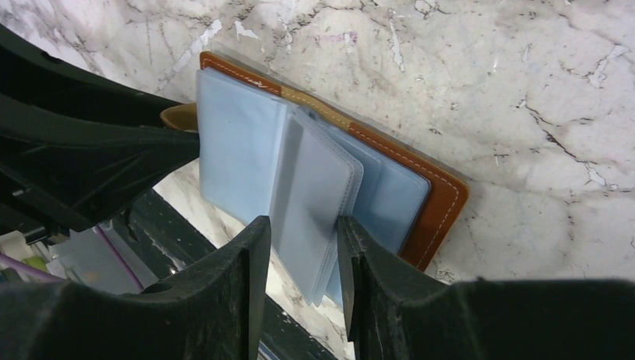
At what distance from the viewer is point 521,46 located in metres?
0.106

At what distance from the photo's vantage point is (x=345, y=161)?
5.50 inches

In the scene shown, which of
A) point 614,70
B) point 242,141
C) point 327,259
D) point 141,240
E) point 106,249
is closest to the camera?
point 614,70

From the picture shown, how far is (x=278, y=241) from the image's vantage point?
19.5cm

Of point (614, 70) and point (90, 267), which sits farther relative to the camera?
point (90, 267)

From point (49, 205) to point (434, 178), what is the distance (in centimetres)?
18.0

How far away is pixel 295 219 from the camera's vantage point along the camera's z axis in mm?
176

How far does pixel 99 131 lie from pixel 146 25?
10.8 cm

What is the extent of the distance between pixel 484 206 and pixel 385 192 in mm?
39

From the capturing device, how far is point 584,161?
0.348 ft

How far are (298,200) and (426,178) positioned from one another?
6.7 cm

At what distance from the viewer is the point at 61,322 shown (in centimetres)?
3.2

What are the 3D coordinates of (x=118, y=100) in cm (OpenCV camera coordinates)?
(-11.5, -4.6, 19.3)

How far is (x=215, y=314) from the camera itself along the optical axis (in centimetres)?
6.8

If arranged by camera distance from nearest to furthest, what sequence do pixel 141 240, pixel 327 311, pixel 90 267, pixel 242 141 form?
pixel 242 141, pixel 327 311, pixel 141 240, pixel 90 267

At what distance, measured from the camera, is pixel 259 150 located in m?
0.183

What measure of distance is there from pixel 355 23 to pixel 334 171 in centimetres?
6.2

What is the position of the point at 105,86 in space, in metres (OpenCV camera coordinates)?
(-0.119, -0.052, 0.186)

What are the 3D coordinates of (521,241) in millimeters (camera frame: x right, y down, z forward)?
(78, 24, 127)

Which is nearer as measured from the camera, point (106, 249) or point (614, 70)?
point (614, 70)

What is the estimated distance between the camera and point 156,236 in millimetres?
348

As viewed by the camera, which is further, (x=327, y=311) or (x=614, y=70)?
(x=327, y=311)

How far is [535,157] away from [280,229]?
0.129 meters
